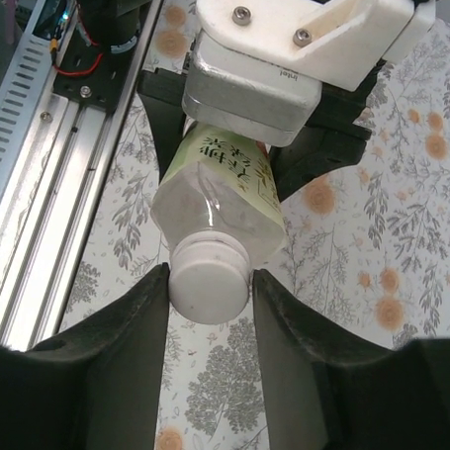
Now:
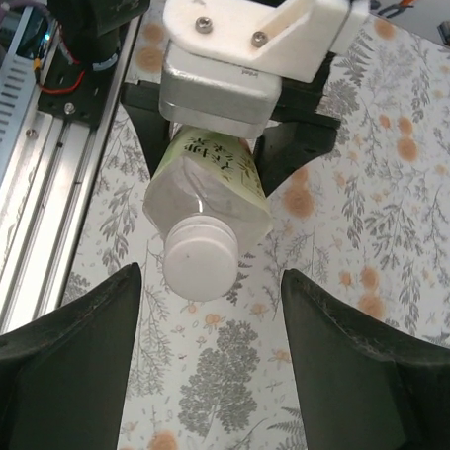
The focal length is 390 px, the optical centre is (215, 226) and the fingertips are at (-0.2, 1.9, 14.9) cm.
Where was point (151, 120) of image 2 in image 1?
[168, 113]
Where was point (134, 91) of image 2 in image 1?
[152, 80]
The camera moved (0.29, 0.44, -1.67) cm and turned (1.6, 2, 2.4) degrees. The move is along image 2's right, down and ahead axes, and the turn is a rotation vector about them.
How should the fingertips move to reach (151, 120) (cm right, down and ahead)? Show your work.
Match in image 1: (168, 113)
Lens distortion: small
With the camera's turn undone = (168, 113) rotated by (-1.6, -2, -2.4) degrees = (150, 127)
Parallax in y = 127 − 120 = 7 px, too small to triangulate
Estimated depth ≈ 20.5 cm
Right of the camera = (x − centre x) × depth ÷ focal length = (151 − 215) × 20.5 ÷ 390 = -3.4 cm
Down from the camera = (y − centre y) × depth ÷ focal length = (120 − 226) × 20.5 ÷ 390 = -5.6 cm
From the fingertips = (right, down, depth) − fingertips = (-3.4, -5.6, 20.5) − (-0.2, 1.9, 14.9) = (-3.2, -7.5, 5.6) cm
Is that point where the fingertips would close? no
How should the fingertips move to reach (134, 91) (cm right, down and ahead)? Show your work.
Match in image 1: (152, 80)
Lens distortion: small
With the camera's turn undone = (152, 80) rotated by (-1.6, -2, -2.4) degrees = (133, 94)
Parallax in y = 94 − 91 = 3 px, too small to triangulate
Estimated depth ≈ 18.5 cm
Right of the camera = (x − centre x) × depth ÷ focal length = (134 − 215) × 18.5 ÷ 390 = -3.8 cm
Down from the camera = (y − centre y) × depth ÷ focal length = (91 − 226) × 18.5 ÷ 390 = -6.4 cm
From the fingertips = (right, down, depth) − fingertips = (-3.8, -6.4, 18.5) − (-0.2, 1.9, 14.9) = (-3.6, -8.3, 3.6) cm
Is that point where the fingertips would close? no
